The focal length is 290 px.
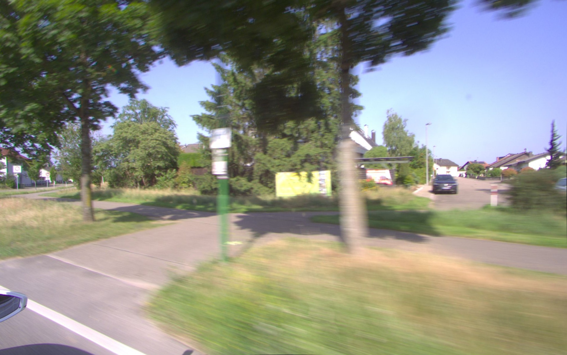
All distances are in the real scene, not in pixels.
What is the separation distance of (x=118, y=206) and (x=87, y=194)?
4591mm

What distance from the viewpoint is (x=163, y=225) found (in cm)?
845

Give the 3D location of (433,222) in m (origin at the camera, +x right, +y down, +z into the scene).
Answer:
(4.24, 1.07, 8.22)

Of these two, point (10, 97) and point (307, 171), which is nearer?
point (10, 97)

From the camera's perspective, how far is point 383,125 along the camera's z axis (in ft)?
147

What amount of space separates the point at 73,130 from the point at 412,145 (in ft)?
146

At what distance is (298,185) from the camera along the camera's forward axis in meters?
18.4

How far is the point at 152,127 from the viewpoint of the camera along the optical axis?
29.1 metres

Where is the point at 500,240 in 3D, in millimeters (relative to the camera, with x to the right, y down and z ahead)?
(4768, 1213, 6370)

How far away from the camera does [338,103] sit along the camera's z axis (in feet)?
15.3

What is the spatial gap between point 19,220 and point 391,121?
1794 inches

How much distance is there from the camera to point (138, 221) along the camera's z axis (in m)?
8.86

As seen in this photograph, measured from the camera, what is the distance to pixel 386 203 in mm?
14488

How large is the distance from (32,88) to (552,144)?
40.5 meters

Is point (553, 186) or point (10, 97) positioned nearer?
point (10, 97)

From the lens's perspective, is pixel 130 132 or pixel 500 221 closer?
pixel 500 221

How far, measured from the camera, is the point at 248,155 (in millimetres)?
21187

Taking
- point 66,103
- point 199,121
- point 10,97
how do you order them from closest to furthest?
point 10,97 → point 66,103 → point 199,121

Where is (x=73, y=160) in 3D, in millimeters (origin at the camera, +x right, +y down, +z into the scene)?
(-23660, -2463, 32548)

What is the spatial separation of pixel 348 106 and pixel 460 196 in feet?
70.1

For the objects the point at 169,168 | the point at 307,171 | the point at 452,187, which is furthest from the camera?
the point at 169,168

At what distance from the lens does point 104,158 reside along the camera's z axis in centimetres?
2914

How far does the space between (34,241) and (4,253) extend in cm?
75
